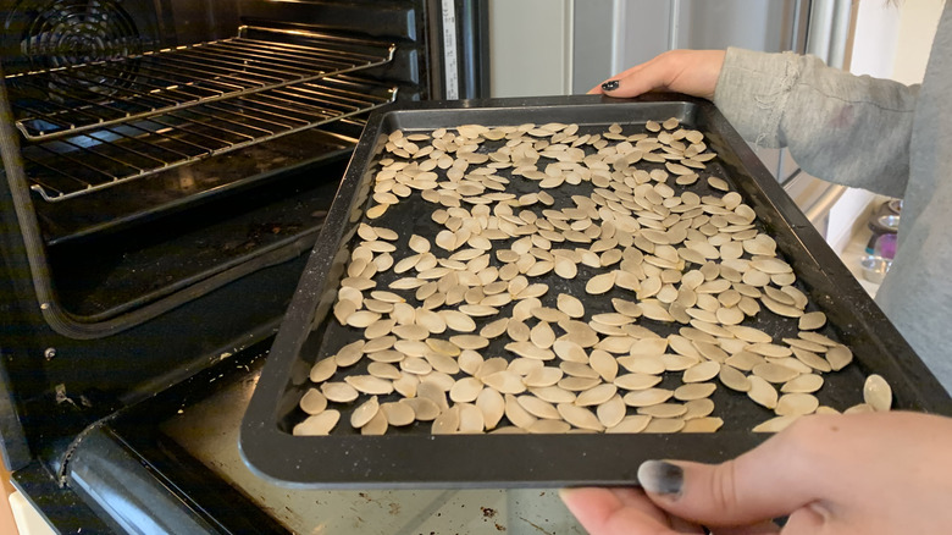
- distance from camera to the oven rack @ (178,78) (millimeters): 1129
